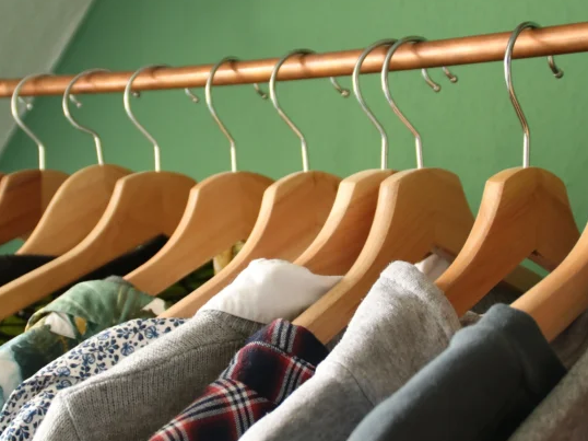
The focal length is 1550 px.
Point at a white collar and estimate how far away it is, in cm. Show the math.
Location: (271, 291)
Edge pixels: (200, 308), (339, 280)
Size in the image = sqrt((339 - 200)**2 + (308 - 280)**2) = 142 px
Physical size ~ 8.7 cm
Depth = focal length * physical size / size in the image = 1550 * 8.7 / 142 = 95.0 cm
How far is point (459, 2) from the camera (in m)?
1.375
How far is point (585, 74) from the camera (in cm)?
128.3
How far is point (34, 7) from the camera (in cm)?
165.8
